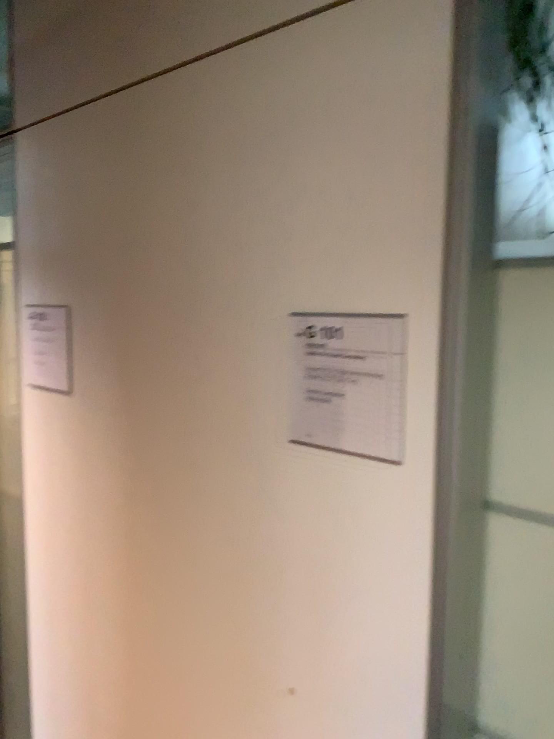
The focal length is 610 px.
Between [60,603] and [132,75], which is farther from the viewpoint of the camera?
[60,603]

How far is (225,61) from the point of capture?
1069 millimetres

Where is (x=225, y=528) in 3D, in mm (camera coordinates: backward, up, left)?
(-1142, -311, 95)

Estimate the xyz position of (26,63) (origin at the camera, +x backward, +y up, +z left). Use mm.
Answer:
(-1600, 778, 653)

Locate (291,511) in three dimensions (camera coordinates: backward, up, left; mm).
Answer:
(-1021, -249, -26)

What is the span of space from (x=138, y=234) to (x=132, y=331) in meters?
0.21

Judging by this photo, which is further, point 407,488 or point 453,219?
point 407,488

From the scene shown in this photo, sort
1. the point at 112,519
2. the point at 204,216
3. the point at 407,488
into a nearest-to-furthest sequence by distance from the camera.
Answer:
the point at 407,488 → the point at 204,216 → the point at 112,519

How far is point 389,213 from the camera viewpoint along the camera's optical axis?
34.0 inches

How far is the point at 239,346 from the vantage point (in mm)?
1080

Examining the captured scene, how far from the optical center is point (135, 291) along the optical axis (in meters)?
1.31

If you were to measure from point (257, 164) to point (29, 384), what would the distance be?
1019mm

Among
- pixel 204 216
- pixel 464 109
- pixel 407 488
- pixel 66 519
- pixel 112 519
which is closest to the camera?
pixel 464 109

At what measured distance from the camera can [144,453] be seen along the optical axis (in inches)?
52.2

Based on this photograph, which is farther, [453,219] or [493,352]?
[493,352]

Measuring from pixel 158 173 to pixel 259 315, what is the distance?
40 centimetres

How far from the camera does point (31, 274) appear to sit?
5.44 ft

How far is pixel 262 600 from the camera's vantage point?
1092mm

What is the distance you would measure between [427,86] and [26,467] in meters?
1.51

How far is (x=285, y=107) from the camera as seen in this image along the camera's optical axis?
0.98 meters

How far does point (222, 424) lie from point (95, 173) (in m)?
0.68

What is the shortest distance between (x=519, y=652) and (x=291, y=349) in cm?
56

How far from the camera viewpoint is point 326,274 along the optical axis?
94 cm
